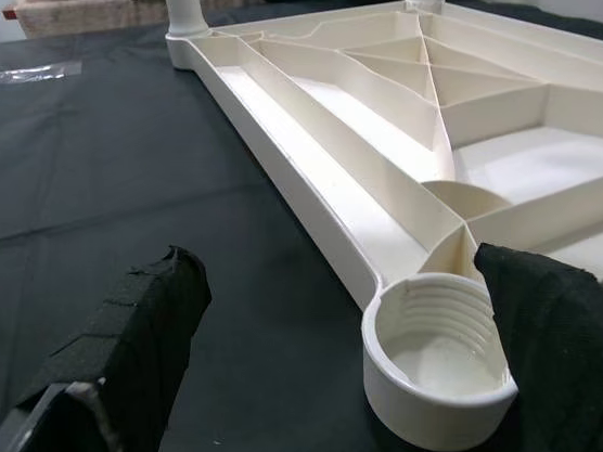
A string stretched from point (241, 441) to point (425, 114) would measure 26 cm.
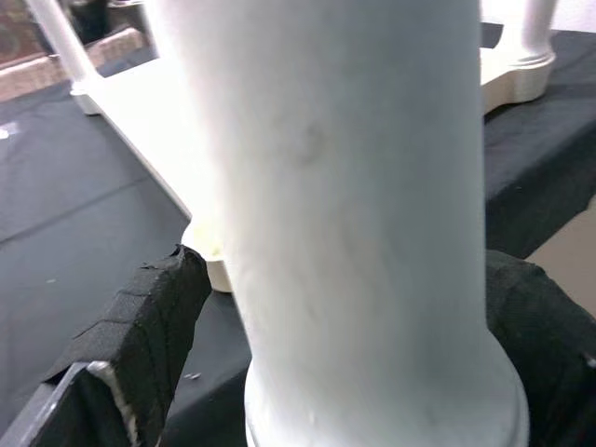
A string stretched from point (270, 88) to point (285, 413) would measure 6 cm.
